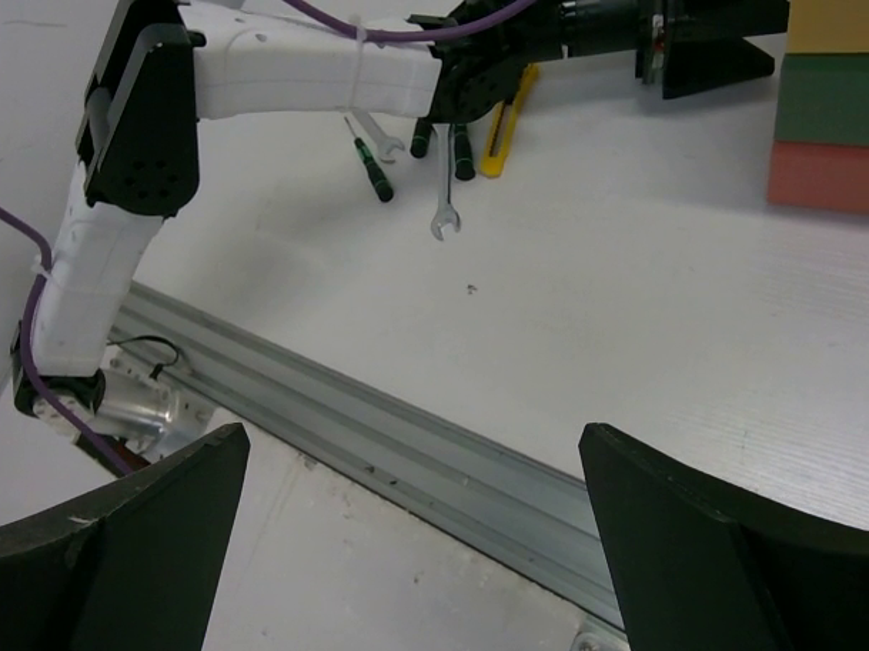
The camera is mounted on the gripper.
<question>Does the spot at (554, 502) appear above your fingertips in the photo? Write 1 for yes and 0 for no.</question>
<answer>0.</answer>
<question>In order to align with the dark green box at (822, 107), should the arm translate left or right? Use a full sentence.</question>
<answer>Aligning the TCP with the dark green box at (822, 107) requires a shift to the right.</answer>
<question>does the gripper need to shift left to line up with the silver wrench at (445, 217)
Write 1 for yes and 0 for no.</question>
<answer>0</answer>
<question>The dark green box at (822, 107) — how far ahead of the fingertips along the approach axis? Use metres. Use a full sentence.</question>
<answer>To be level with the dark green box at (822, 107), the gripper must still advance 0.215 metres.</answer>
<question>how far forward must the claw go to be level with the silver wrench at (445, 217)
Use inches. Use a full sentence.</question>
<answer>The fingertips would draw even with the silver wrench at (445, 217) after a forward move of 14.3 inches.</answer>
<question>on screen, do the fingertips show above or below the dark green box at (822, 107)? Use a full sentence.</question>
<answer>The fingertips appear below the dark green box at (822, 107) in the picture.</answer>
